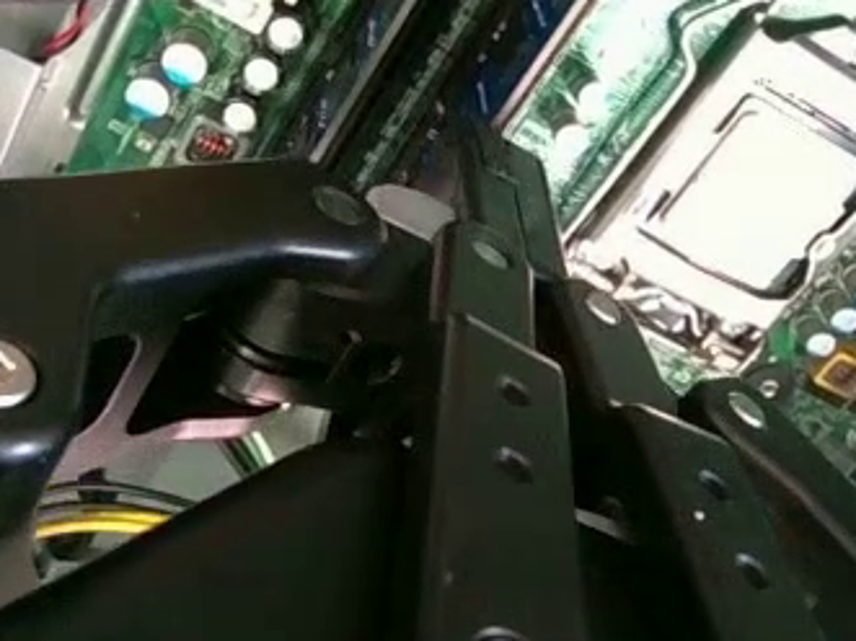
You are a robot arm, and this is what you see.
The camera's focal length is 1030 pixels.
For a two-finger grasp, how wide is the square silver processor? Spell it out.
=> Five centimetres.
How far is the square silver processor from me, looking through this camera? Spell it out.
=> Nineteen centimetres.
